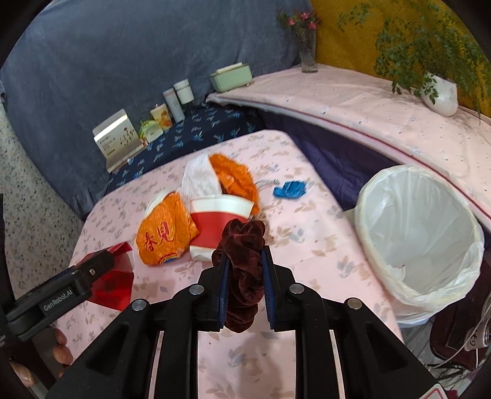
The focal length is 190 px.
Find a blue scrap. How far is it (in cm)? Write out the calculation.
Location: (290, 190)
Opposite edges: (273, 189), (306, 189)
Span in the image = 306 - 273 = 33 px
Actual span ≈ 5.3 cm
Depth = focal length × actual span / span in the image = 190 × 5.3 / 33 = 30.5 cm
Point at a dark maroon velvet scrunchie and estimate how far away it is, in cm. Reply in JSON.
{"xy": [242, 261], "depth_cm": 10.5}
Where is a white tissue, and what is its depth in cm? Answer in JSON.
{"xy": [198, 178], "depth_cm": 28.3}
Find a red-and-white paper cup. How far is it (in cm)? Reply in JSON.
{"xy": [221, 214], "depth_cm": 23.2}
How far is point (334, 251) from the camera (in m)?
0.218
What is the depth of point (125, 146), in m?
0.788
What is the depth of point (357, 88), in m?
0.523
